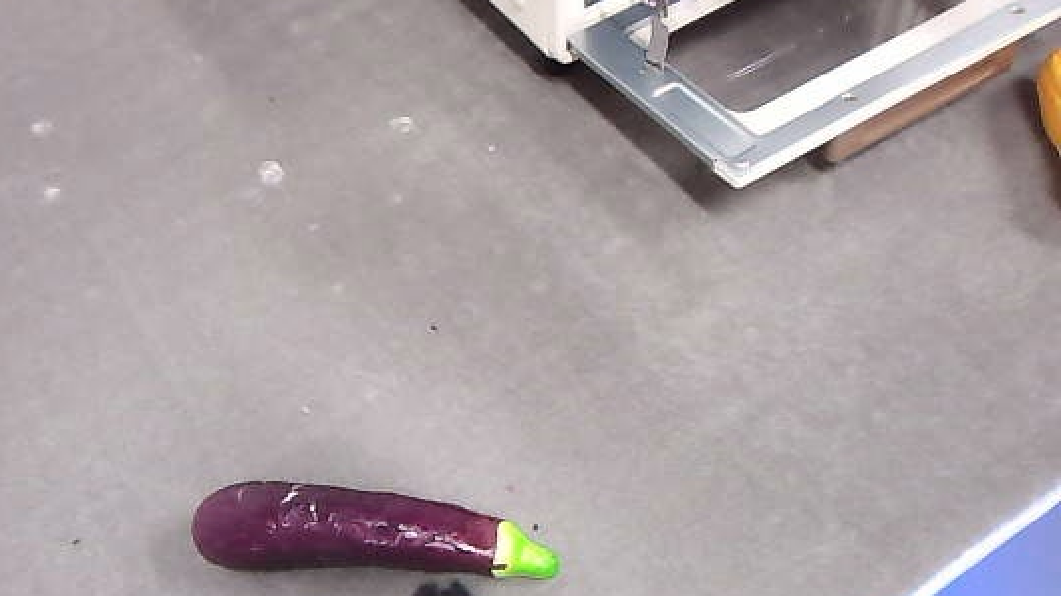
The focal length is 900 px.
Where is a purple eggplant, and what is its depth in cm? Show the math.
Location: (366, 533)
Edges: (191, 524), (525, 533)
Size in pixels = √((525 − 191)² + (533 − 524)²) = 334 px
Real size ≈ 15.3 cm
Distance from the camera = focal length × real size / size in pixels = 900 × 15.3 / 334 = 41.2 cm
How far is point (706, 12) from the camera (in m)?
0.570
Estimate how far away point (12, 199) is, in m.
0.602
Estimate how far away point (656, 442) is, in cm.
44.3
